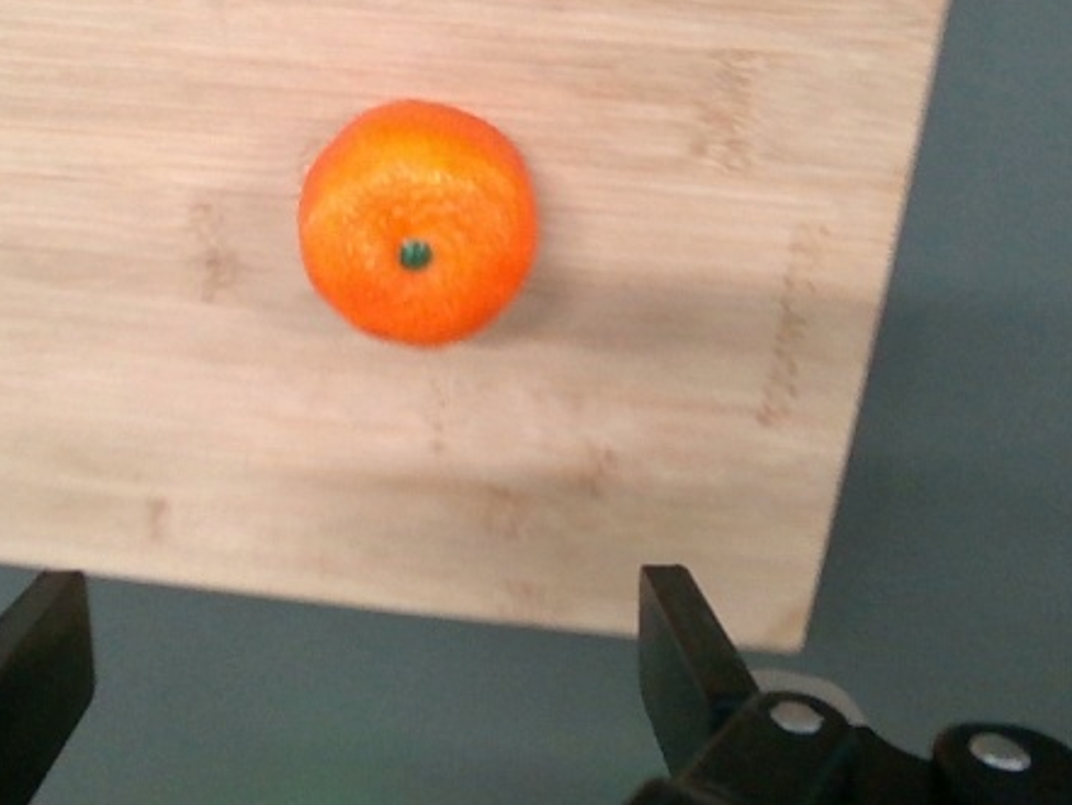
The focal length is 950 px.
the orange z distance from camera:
24.1 centimetres
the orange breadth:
6.3 centimetres
